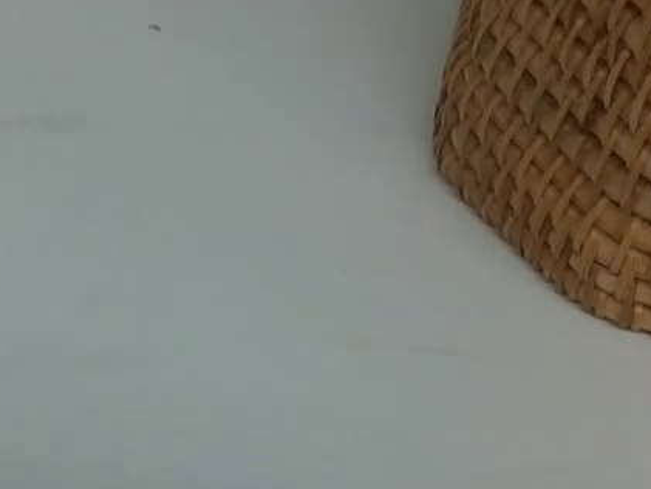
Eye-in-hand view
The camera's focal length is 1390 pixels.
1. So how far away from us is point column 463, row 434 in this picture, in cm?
I'd say 28.3 cm.
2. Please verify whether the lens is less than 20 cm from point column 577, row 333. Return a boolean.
False
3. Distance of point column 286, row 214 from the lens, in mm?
Somewhere near 324 mm.
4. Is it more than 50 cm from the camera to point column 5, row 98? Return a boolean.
False
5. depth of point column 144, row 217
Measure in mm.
Its depth is about 312 mm.
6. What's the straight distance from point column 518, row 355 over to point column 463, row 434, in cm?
My estimate is 2.9 cm.
